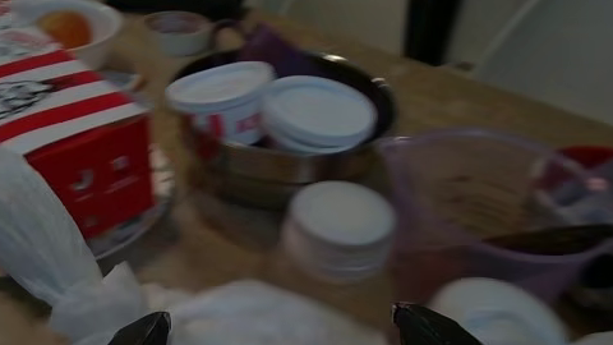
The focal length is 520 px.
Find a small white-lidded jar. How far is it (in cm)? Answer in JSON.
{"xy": [314, 115], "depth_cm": 34.2}
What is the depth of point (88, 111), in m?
0.31
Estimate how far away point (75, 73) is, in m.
0.34
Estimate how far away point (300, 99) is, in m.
0.36
